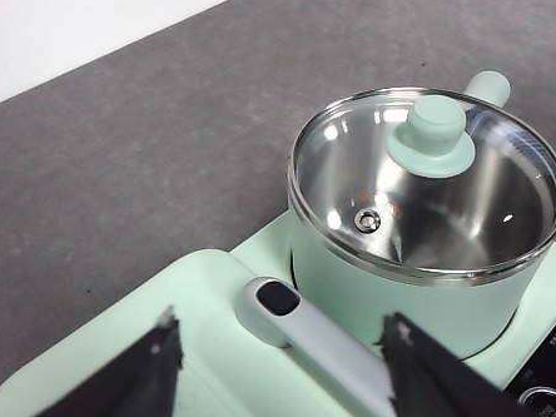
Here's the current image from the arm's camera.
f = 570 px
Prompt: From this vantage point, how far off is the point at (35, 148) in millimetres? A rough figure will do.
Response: ~573 mm

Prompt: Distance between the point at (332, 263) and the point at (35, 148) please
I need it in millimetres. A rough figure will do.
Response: ~391 mm

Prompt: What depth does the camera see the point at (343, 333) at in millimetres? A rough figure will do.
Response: ~280 mm

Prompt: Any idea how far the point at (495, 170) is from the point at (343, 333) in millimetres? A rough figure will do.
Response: ~155 mm

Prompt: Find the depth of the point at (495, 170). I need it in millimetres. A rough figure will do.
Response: ~357 mm

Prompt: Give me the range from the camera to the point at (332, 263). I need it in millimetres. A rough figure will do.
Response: ~308 mm

